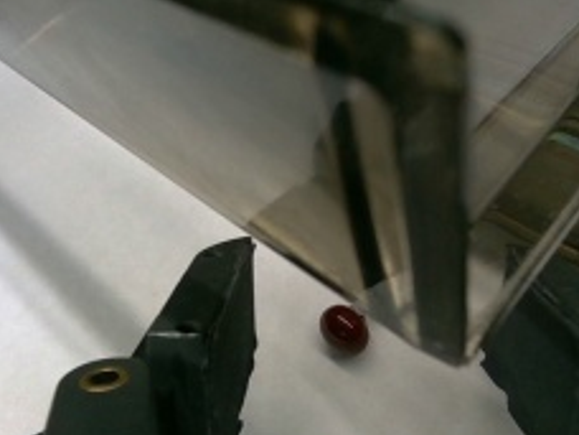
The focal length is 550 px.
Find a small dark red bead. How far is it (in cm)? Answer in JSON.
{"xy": [341, 326], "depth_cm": 11.5}
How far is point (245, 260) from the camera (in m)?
0.085
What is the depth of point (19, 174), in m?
0.175
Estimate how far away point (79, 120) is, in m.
0.185
